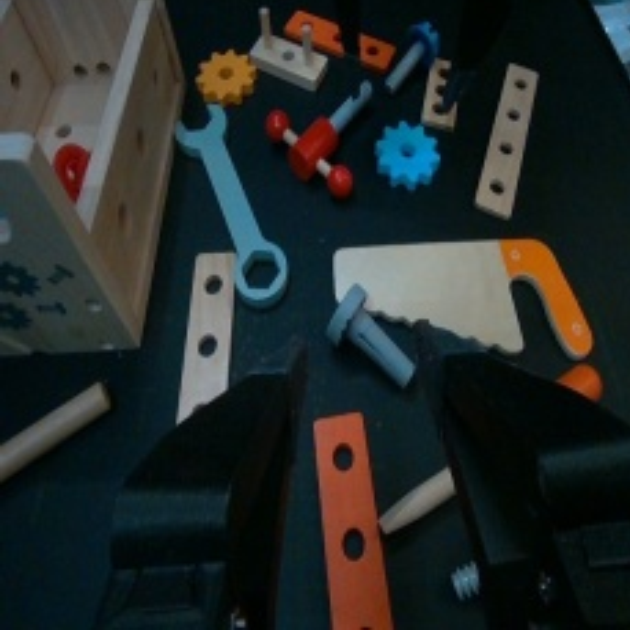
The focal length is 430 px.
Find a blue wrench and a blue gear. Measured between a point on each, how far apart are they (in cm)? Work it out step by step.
Blue wrench: pixel (207, 144), depth ≈ 36.0 cm
Blue gear: pixel (408, 158), depth ≈ 36.9 cm
Difference across the image ≈ 16.9 cm
Depth difference = 36.9 − 36.0 = 0.9 cm
Distance = √(difference across the image² + depth difference²) = √(16.9² + 0.9²) = 16.9 cm
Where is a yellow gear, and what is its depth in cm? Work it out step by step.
Position in the image: (226, 78)
Edge pixels: (199, 77), (254, 77)
Apparent span = 254 − 199 = 55 px
Actual span ≈ 5.1 cm
Distance from the camera = focal length × actual span ÷ apparent span = 430 × 5.1 ÷ 55 = 39.9 cm
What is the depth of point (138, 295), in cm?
28.7
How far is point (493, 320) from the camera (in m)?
0.304
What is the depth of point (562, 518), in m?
0.071
